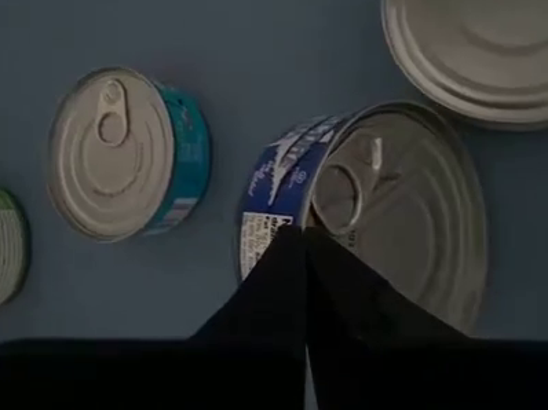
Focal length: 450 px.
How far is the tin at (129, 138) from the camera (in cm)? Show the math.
True span ≈ 7.9 cm
Endpoints: (129, 69), (129, 235)
Span in the image = 235 - 69 = 166 px
Distance = focal length × true span / span in the image = 450 × 7.9 / 166 = 21.4 cm
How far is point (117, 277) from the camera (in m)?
0.251
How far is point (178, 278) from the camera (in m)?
0.231
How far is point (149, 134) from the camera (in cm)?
20.7
